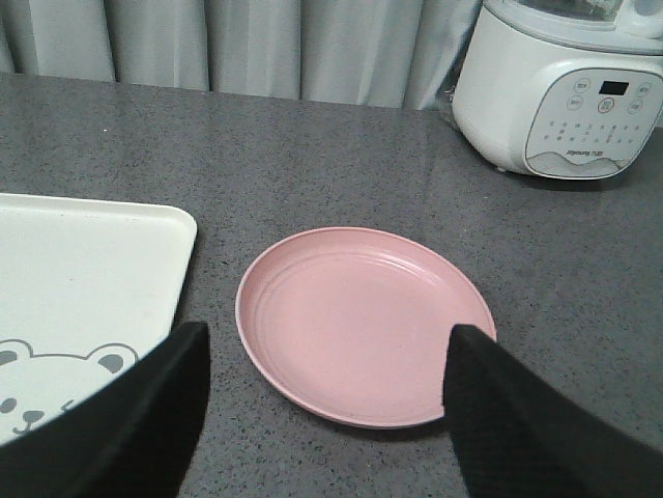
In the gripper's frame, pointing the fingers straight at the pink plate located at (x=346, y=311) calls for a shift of 17 mm to the right and 137 mm down.
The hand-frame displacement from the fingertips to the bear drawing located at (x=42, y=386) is 183 mm to the left, 142 mm down and 178 mm forward.
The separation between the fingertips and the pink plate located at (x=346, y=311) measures 297 mm.
